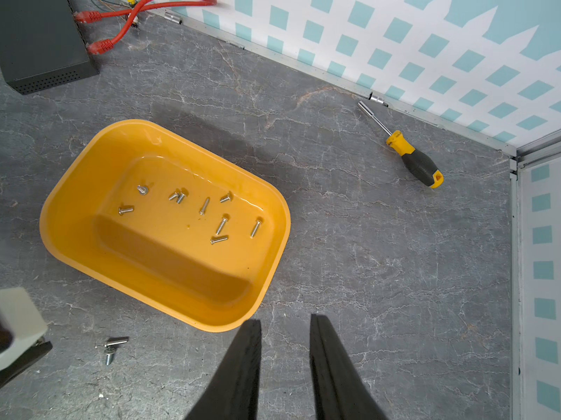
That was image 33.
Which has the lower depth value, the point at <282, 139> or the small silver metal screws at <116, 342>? the small silver metal screws at <116, 342>
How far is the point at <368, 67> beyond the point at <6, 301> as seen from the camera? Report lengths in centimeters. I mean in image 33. 29.6 centimetres
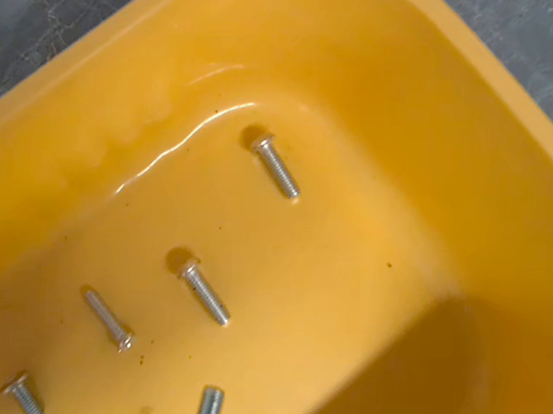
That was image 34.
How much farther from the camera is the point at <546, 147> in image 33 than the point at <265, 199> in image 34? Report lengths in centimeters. 25.7 centimetres
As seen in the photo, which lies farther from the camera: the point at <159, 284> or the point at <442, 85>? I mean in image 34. the point at <159, 284>
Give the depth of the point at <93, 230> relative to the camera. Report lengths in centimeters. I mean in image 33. 30.7 centimetres
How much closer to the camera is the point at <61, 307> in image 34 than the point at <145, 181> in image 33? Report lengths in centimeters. 17.4 centimetres
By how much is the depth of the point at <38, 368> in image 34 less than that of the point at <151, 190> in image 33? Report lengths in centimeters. 17.7 centimetres
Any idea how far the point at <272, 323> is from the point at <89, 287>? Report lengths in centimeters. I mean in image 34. 6.5 centimetres
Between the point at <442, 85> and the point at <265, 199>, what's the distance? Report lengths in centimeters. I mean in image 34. 6.5 centimetres
